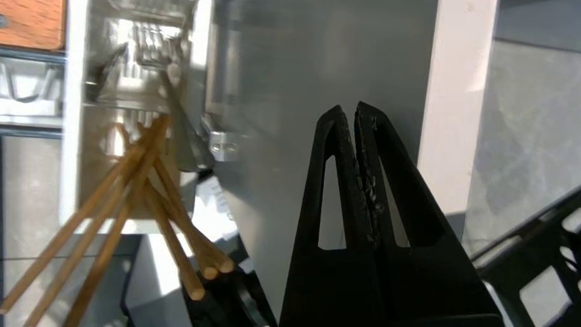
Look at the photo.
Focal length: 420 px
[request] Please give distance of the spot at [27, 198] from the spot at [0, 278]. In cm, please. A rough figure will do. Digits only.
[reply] 15
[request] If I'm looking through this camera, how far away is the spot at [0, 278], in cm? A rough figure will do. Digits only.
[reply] 79
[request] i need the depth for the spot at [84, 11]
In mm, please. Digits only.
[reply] 278
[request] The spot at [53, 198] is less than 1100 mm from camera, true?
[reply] Yes
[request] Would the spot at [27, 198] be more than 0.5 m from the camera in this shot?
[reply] Yes
